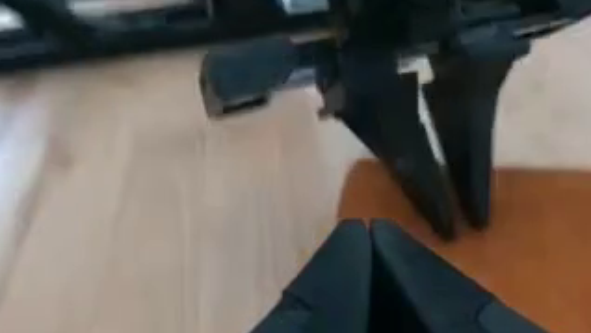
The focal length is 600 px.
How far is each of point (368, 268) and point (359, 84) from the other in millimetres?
159

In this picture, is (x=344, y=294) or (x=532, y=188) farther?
(x=532, y=188)

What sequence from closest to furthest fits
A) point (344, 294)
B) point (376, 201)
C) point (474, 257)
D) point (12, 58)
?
1. point (344, 294)
2. point (474, 257)
3. point (376, 201)
4. point (12, 58)

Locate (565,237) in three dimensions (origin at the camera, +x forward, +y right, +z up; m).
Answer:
(0.261, 0.118, -0.031)

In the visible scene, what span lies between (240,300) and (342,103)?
96mm

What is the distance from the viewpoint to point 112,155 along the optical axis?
37.7cm

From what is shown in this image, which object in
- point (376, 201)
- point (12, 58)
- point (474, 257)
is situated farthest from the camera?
point (12, 58)

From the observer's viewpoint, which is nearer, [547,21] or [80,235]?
[547,21]

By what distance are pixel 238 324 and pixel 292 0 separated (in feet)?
1.067

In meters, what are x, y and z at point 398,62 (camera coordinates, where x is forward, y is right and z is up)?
(0.243, 0.042, 0.042)

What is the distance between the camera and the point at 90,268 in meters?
0.293

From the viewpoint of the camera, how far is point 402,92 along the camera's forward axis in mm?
241

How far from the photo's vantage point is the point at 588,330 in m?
0.223

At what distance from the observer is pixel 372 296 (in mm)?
83

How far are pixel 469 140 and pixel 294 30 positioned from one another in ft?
0.905

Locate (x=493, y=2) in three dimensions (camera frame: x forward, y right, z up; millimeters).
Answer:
(259, 87, 72)

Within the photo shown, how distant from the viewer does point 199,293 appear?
272 millimetres

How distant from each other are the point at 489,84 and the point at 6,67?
1.335ft

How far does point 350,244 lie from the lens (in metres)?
0.094

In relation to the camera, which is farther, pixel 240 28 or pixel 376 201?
pixel 240 28

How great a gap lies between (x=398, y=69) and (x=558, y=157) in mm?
128

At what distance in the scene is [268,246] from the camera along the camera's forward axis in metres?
0.292

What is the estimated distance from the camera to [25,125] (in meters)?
0.423
